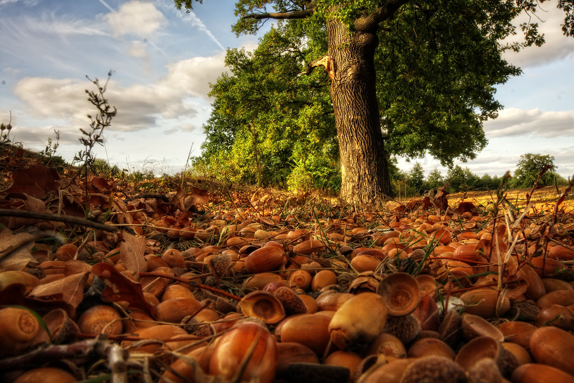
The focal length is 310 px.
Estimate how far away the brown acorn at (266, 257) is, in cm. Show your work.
Endpoints: (244, 264), (284, 256)
Actual size ~ 2.8 cm
Apparent size = sqrt((284 - 244)**2 + (264 - 256)**2) = 41 px
Depth = focal length * actual size / apparent size = 310 * 2.8 / 41 = 21.2 cm
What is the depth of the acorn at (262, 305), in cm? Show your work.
Endpoints: (241, 298), (285, 315)
Actual size ~ 2.2 cm
Apparent size = sqrt((285 - 241)**2 + (315 - 298)**2) = 47 px
Depth = focal length * actual size / apparent size = 310 * 2.2 / 47 = 14.5 cm
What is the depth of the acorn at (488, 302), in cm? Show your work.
Endpoints: (464, 309), (508, 299)
Actual size ~ 2.4 cm
Apparent size = sqrt((508 - 464)**2 + (309 - 299)**2) = 45 px
Depth = focal length * actual size / apparent size = 310 * 2.4 / 45 = 16.5 cm
